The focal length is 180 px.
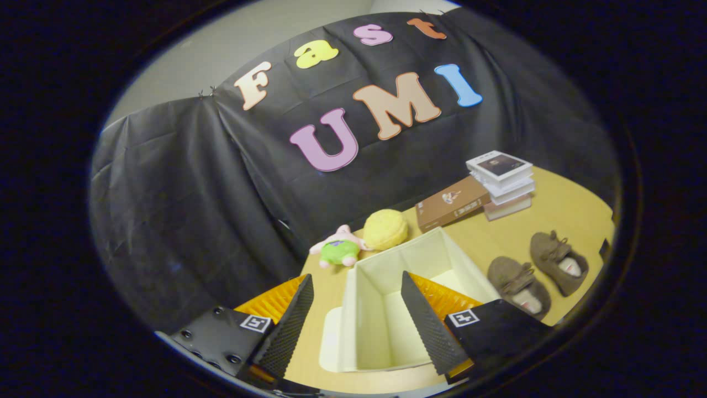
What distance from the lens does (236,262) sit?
71.3 cm

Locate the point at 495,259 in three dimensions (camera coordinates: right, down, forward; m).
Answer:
(0.320, 0.143, 0.317)

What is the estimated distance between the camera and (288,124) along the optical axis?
2.514ft

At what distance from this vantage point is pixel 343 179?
2.938ft

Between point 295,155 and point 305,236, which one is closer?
point 295,155

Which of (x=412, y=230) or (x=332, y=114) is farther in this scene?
(x=332, y=114)

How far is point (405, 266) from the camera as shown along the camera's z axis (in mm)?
369

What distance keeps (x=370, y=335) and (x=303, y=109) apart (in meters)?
0.98

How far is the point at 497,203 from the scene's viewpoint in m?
0.44

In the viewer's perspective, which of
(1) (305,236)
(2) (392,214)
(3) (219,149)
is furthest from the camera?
(1) (305,236)

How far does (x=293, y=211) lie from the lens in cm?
96.4

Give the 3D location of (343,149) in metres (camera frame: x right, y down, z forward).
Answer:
(-0.071, -0.311, 0.826)

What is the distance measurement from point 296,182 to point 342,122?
41.7 cm

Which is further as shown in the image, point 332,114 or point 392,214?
point 332,114

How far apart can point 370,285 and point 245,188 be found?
0.82m

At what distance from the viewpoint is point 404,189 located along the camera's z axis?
0.90 meters

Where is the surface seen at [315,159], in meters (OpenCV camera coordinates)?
(-0.213, -0.264, 0.850)

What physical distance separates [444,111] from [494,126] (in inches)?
12.10

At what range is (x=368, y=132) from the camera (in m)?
0.79

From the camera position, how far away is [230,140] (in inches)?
29.72

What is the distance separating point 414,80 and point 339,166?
0.64m

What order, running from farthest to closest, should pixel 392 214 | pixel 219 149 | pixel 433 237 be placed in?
pixel 219 149
pixel 392 214
pixel 433 237

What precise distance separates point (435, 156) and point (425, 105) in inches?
11.94
